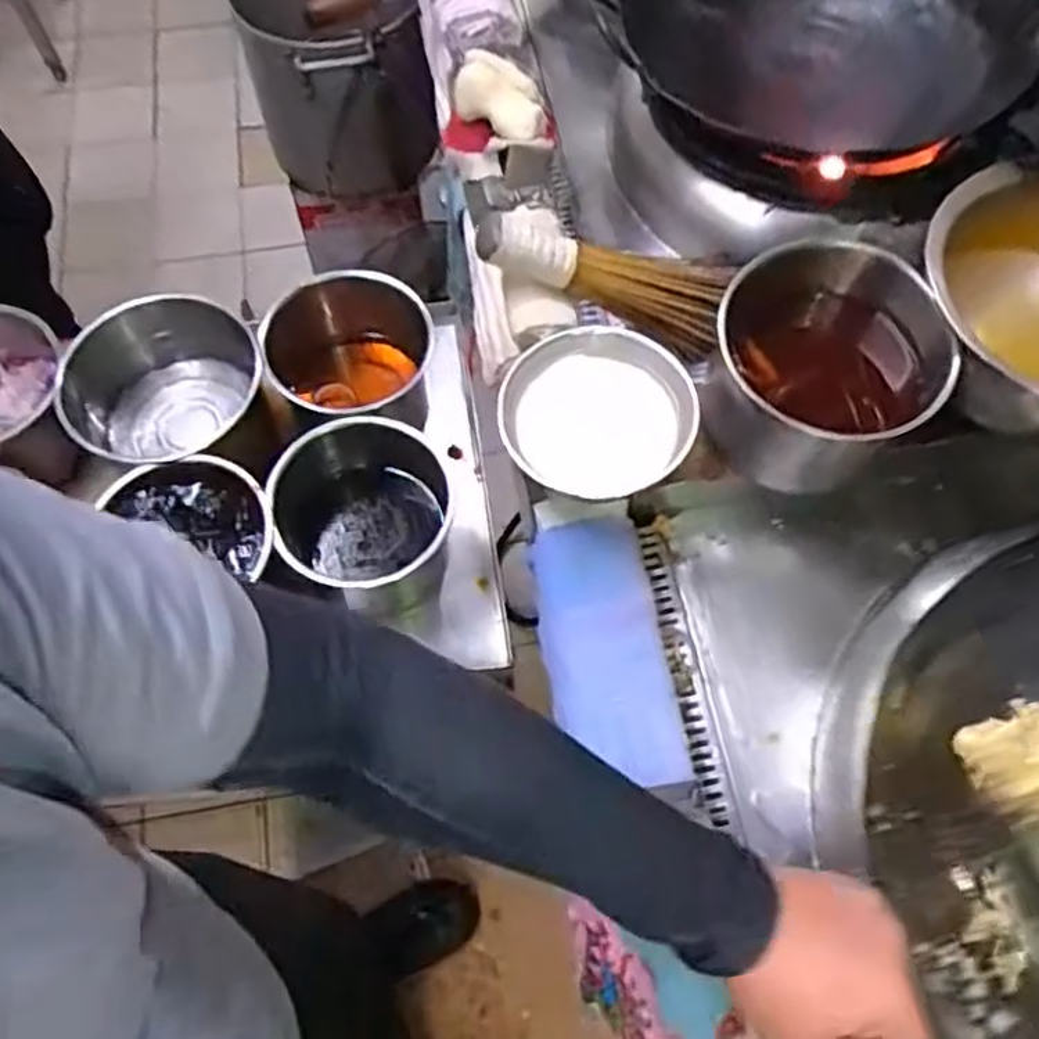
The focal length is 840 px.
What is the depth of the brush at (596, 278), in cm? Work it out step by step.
Edges: (475, 246), (718, 316)
Real span across the view ≈ 25.3 cm
Span in pixels = √((718 − 475)² + (316 − 246)²) = 253 px
Distance from the camera = focal length × real span / span in pixels = 840 × 25.3 / 253 = 84.0 cm
